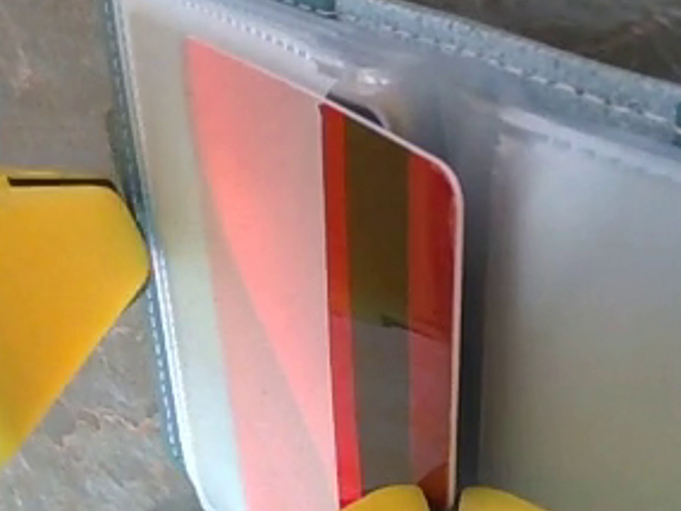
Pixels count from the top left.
Prompt: Estimate the true distance between the point at x=178, y=242 and the red credit card at x=395, y=302. Answer in cm. Roughly is fine.
Response: I get 5 centimeters.

Prompt: So how far away from us is the point at x=495, y=440 in this picture, in cm? Roughly is fine.
Response: That's 11 centimeters.

Prompt: Checking: how far is the point at x=603, y=256 from my camera right now, in cm? Roughly is fine.
Response: Close to 9 centimeters.

Prompt: Where along the depth axis is the point at x=178, y=242, counting from the camera, in cm? Roughly is fine.
Response: 15 centimeters, roughly.

Prompt: please estimate depth for the point at x=75, y=192
Answer in cm. Roughly is fine.
Response: Its depth is about 14 centimeters.

Prompt: Is the point at x=254, y=48 further back in the scene than the point at x=517, y=201? Reply YES or NO.
Response: YES

Prompt: Straight-line distance, the point at x=603, y=256 to the point at x=517, y=201, in cm? Roughly is fine.
Response: About 1 centimeter, straight-line.

Prompt: What's the depth to the red credit card at x=395, y=302, in cm? Roughly is fine.
Response: I'd estimate 10 centimeters.

